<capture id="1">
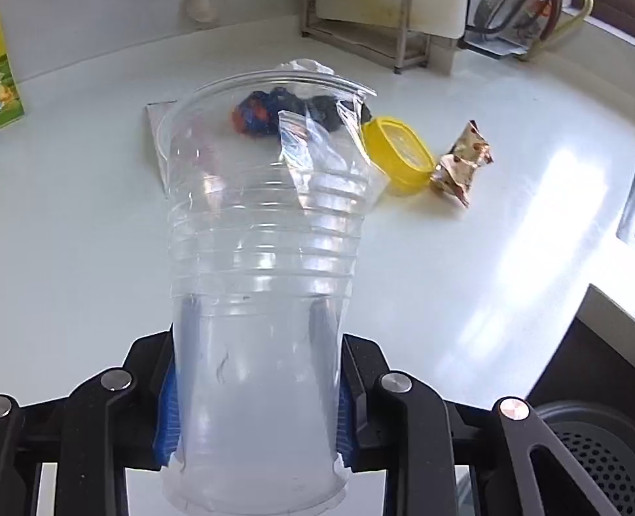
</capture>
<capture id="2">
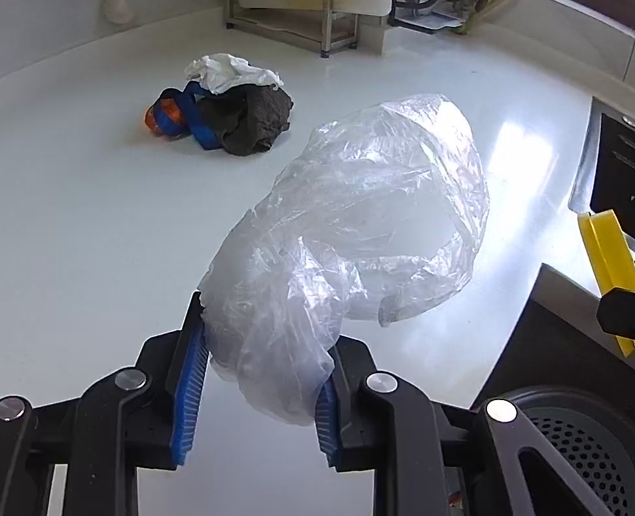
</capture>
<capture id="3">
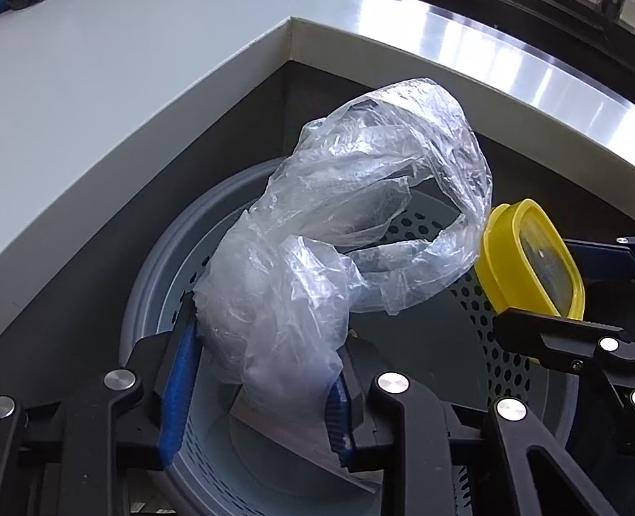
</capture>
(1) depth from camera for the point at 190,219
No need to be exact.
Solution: Approx. 9 inches.
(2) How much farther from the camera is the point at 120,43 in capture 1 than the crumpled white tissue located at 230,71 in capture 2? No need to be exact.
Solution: 5 inches.
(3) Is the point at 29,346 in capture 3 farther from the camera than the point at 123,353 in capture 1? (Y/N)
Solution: N.
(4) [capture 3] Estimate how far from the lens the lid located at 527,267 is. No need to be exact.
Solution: Approx. 6 inches.
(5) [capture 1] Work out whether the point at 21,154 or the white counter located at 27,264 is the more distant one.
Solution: The point at 21,154.
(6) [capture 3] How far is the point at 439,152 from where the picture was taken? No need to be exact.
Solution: Approx. 5 inches.
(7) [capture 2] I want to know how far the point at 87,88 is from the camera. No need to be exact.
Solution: Approx. 16 inches.
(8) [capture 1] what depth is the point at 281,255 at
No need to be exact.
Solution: Approx. 3 inches.
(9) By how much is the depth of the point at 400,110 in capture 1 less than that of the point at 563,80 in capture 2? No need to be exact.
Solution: 6 inches.
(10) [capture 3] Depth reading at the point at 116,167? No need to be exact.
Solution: Approx. 6 inches.
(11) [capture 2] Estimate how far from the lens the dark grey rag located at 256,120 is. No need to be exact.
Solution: Approx. 13 inches.
